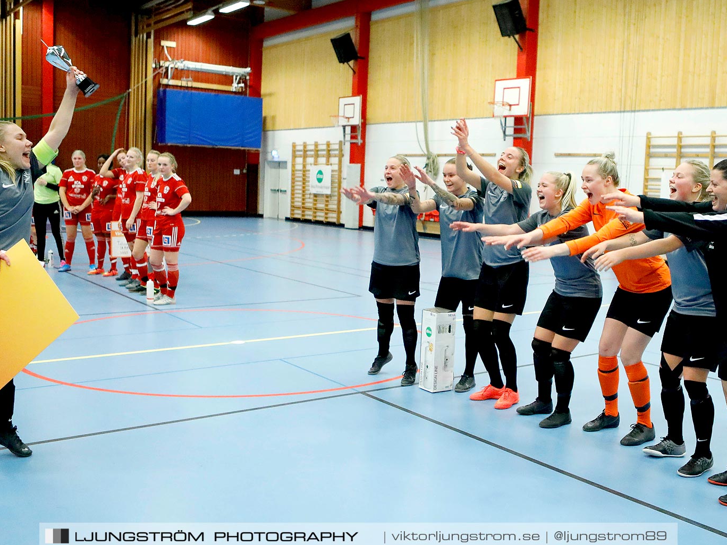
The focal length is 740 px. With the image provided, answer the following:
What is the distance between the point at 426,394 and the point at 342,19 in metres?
20.1

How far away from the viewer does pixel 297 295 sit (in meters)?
9.77

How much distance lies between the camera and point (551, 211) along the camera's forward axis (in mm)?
4888

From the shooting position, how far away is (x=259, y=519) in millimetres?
3248

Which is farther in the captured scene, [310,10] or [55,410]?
[310,10]

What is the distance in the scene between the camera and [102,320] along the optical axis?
772 cm

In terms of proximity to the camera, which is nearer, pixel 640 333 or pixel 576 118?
pixel 640 333

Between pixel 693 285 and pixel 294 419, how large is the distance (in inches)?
97.5

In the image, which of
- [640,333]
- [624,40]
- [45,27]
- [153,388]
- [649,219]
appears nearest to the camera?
[649,219]

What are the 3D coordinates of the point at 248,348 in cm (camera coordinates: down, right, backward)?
(69, -103, -664)

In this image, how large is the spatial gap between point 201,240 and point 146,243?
814 centimetres

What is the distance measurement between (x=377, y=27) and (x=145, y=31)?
26.4 ft

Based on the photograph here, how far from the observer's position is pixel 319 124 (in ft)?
81.3

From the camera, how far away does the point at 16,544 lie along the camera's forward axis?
2.93 meters

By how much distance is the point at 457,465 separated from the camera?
399 cm

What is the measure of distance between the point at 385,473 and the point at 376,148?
19.3 m

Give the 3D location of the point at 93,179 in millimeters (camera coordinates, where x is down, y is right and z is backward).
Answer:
(-1393, -4052, -11064)

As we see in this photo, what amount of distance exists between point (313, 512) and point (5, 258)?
1.93 m

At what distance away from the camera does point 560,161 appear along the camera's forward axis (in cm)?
1734

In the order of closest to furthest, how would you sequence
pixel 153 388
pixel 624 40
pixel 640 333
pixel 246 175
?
1. pixel 640 333
2. pixel 153 388
3. pixel 624 40
4. pixel 246 175

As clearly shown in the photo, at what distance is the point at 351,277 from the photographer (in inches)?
463

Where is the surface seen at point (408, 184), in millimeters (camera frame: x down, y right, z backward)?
(-658, 340, -5526)
